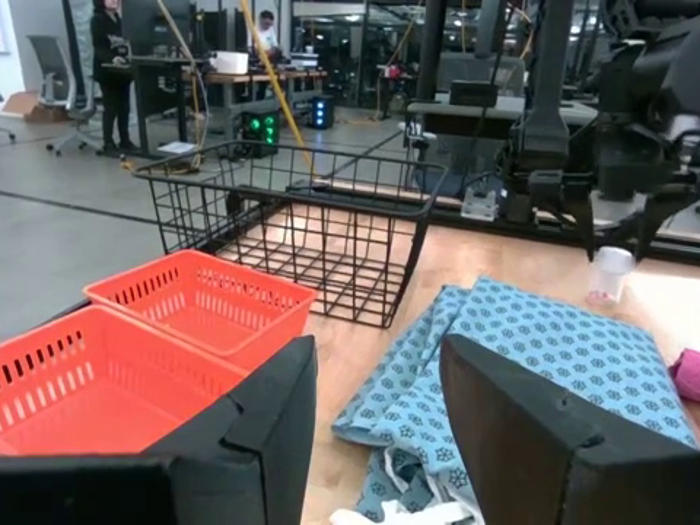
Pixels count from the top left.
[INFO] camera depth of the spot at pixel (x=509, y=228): 74.8cm
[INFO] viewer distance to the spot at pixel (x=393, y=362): 38.0cm
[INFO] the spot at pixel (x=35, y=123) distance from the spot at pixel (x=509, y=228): 566.8cm
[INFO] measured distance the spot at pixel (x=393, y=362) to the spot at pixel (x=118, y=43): 407.2cm
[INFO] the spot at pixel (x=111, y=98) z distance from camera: 382.2cm
